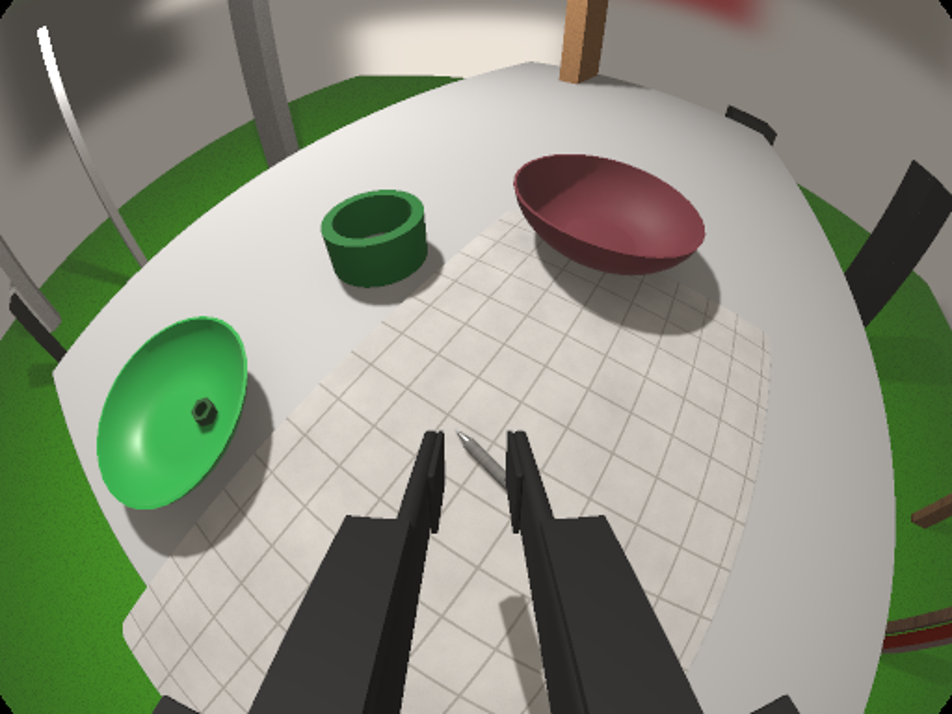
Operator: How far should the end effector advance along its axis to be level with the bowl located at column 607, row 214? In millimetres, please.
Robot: 283 millimetres.
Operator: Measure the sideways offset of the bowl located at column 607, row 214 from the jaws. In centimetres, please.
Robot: 15.5 centimetres right.
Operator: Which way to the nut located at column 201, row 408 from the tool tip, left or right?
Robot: Left.
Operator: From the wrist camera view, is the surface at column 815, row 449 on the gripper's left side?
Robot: No.
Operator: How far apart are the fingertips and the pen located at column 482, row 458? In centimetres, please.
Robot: 8.3 centimetres.
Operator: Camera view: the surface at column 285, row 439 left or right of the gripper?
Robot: Left.
